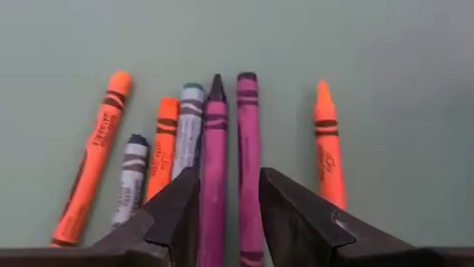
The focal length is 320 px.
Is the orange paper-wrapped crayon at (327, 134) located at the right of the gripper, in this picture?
yes
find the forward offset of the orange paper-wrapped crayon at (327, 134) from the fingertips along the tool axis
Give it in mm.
8
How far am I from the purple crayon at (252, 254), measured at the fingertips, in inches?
0.9
